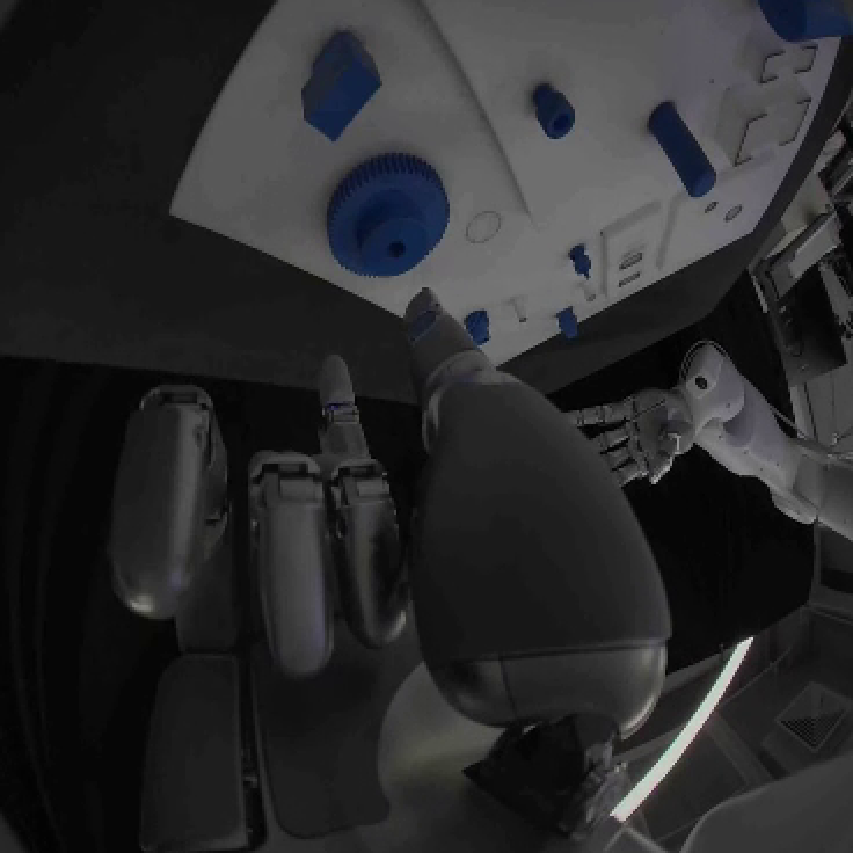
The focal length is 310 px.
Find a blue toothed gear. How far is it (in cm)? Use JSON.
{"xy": [388, 214], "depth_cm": 12.1}
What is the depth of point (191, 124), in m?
0.08
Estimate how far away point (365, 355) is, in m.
0.29
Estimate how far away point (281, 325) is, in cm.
20.7
